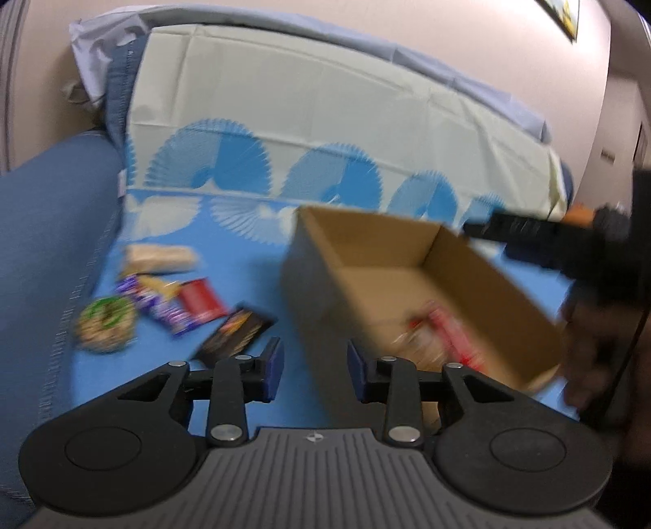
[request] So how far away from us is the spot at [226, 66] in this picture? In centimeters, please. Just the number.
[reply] 51.3
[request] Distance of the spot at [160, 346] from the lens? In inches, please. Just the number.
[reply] 12.3
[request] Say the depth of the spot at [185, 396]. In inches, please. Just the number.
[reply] 3.2
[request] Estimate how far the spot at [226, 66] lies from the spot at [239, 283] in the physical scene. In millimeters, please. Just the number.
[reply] 464
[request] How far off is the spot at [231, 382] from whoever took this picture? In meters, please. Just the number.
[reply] 0.083
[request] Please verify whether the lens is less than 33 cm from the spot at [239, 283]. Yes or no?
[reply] No
